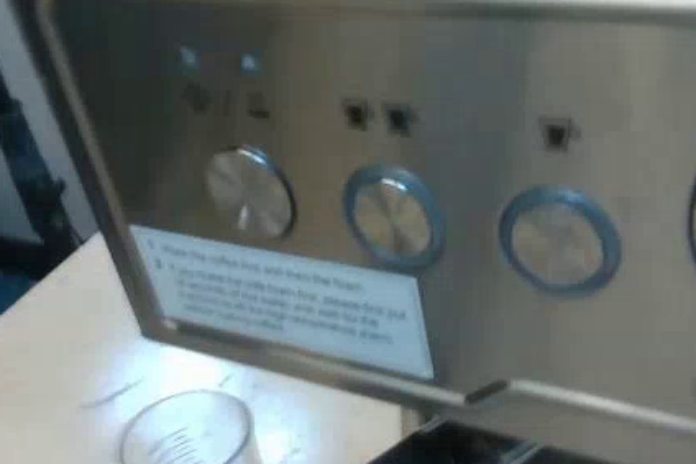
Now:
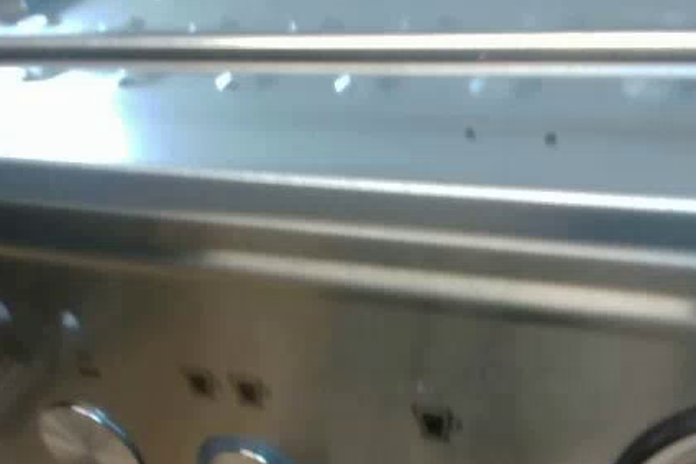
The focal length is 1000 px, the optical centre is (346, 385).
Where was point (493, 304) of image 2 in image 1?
[618, 12]
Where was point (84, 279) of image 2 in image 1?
[266, 20]
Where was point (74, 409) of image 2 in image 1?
[240, 152]
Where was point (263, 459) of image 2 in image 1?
[403, 187]
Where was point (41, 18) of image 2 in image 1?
out of view
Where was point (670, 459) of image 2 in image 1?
out of view
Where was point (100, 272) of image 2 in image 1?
[282, 13]
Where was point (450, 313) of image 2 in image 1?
[581, 25]
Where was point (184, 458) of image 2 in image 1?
[332, 193]
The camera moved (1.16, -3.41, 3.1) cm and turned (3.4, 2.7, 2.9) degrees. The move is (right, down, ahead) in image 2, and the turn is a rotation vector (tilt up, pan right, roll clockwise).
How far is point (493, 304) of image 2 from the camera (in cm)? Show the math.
Same point in image 1: (618, 12)
Lens distortion: small
Corrected for the turn = (618, 12) rotated by (-3.4, -2.7, -2.9) degrees = (546, 70)
Parallax in y = 70 - 304 = -234 px
Pixels from centre = 70 - 385 = -315 px
Depth = (focal length * move down - pixels from centre * move ahead) / parallax = (1000 * (-3.41) - (-315) * 3.1) / (-234) = (-3410 - (-976.5)) / (-234) = -2433.5 / (-234) = 10.4 cm
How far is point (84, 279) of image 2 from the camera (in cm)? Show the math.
Same point in image 1: (266, 20)
Lens distortion: small
Corrected for the turn = (266, 20) rotated by (-3.4, -2.7, -2.9) degrees = (204, 90)
Parallax in y = 90 - 279 = -189 px
Pixels from centre = 90 - 385 = -295 px
Depth = (focal length * move down - pixels from centre * move ahead) / parallax = (1000 * (-3.41) - (-295) * 3.1) / (-189) = (-3410 - (-914.5)) / (-189) = -2495.5 / (-189) = 13.2 cm
